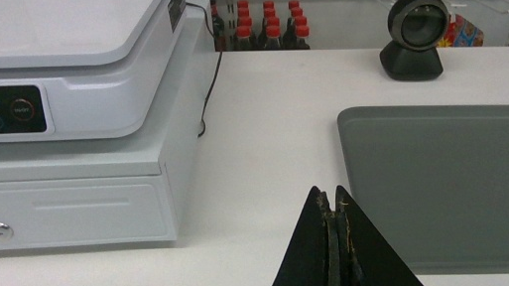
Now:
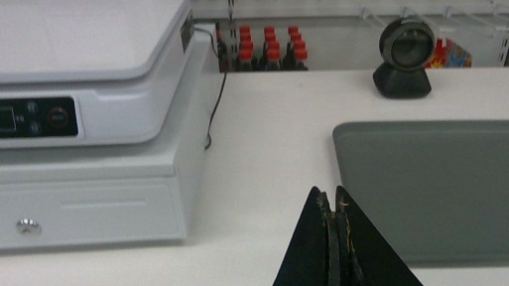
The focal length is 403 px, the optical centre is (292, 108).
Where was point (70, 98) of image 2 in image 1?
[36, 87]
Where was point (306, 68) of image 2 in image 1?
[307, 45]
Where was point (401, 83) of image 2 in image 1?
[410, 64]
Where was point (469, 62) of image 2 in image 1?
[481, 39]
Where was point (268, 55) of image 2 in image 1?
[267, 31]
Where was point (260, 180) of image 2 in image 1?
[258, 171]
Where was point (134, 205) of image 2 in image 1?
[116, 205]
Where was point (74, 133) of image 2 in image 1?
[43, 127]
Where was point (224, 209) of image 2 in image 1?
[219, 204]
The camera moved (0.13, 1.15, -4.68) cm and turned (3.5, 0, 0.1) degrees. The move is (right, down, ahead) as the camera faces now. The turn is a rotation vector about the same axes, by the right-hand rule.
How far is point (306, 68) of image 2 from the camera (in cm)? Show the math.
In image 1: (307, 45)
Lens distortion: small
Without the rotation = (307, 45) rotated by (-3.5, 0, -0.1) degrees = (307, 70)
Parallax in y = 70 - 68 = 2 px, too small to triangulate
Estimated depth ≈ 99.5 cm
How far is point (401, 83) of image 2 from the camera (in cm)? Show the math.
In image 1: (410, 64)
Lens distortion: small
Without the rotation = (410, 64) rotated by (-3.5, 0, -0.1) degrees = (409, 89)
Parallax in x = 409 - 401 = 8 px, too small to triangulate
Estimated depth ≈ 69.7 cm
